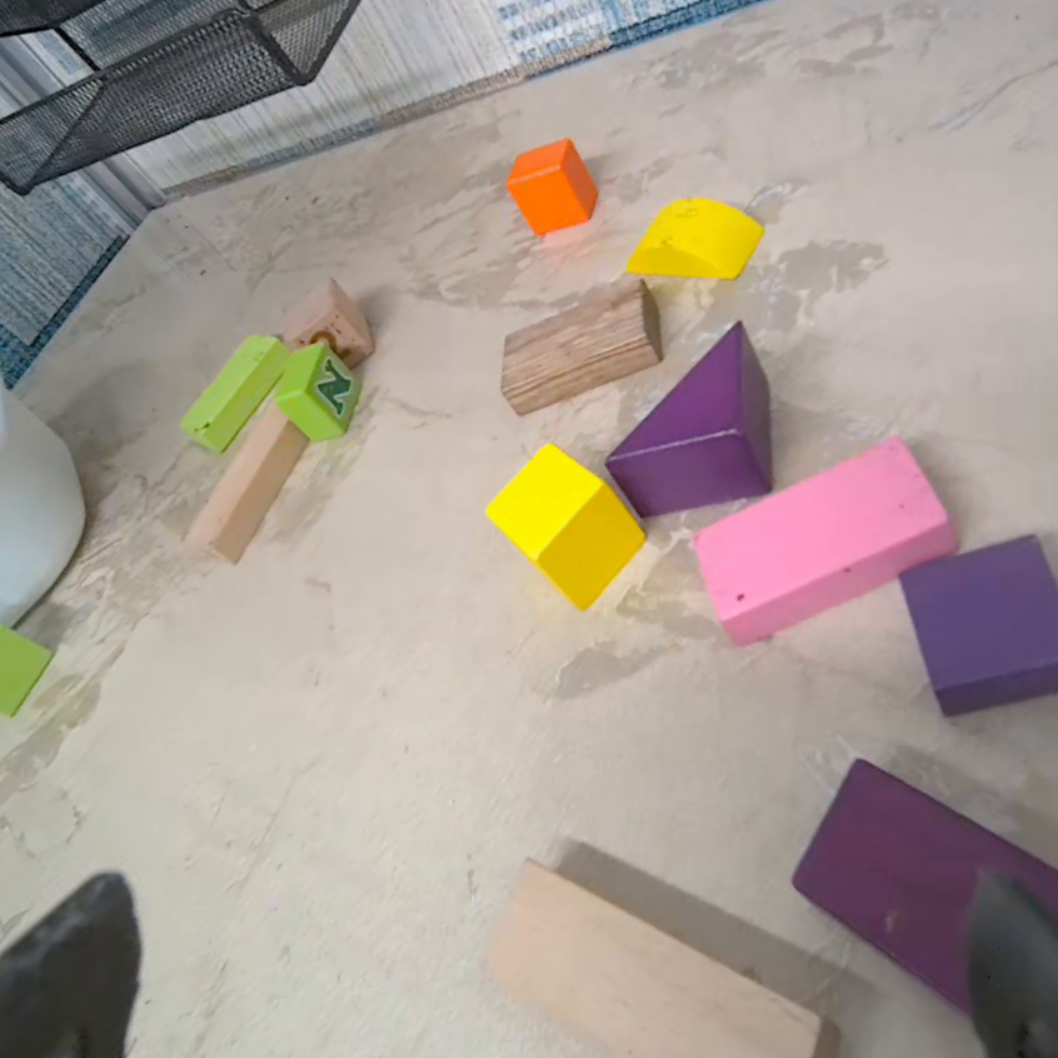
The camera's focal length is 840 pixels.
(1) Does moving the purple cube @ x=991, y=622 leftward, as the camera sees it, eat into the gap between it and the purple wedge?
Solution: yes
(2) If the purple wedge were pushed straight toward the flat purple bar @ x=902, y=868, which way would it move from the camera's view, left or right?
Solution: right
(3) A tray lid slides in from the camera's right side. Which is hidden first: the purple cube @ x=991, y=622 or the pink bar @ x=822, y=537?
Solution: the purple cube
(4) If a function returns true when its first argument is farther from the camera, does `check(the flat purple bar @ x=902, y=868, the yellow cube @ x=563, y=525)` return true?
Solution: no
(5) Picture a shutter sliding up over the image from the bottom. Which gets covered first: the purple wedge or the purple cube @ x=991, y=622?
Solution: the purple cube
(6) If you tore the picture into two strips with a vertical tear separating the yellow cube @ x=563, y=525 from the pink bar @ x=822, y=537, which strip would the pink bar @ x=822, y=537 be on, the left or right strip?
Solution: right
